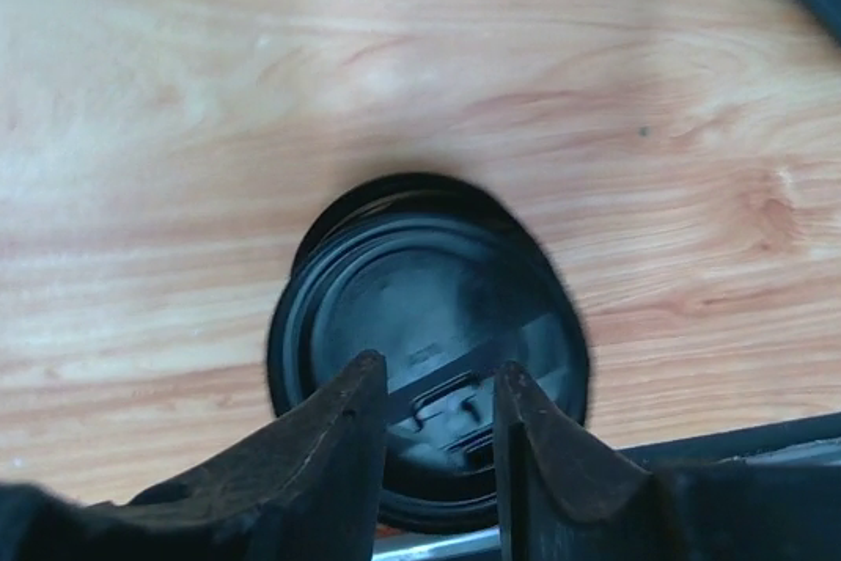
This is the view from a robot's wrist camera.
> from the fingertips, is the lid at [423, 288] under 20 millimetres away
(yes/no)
no
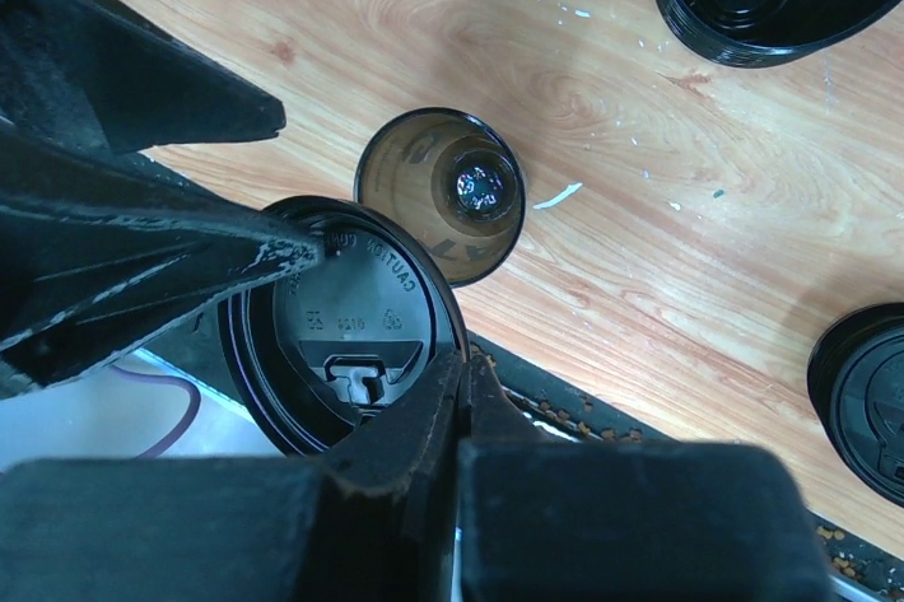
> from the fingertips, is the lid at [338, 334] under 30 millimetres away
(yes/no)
no
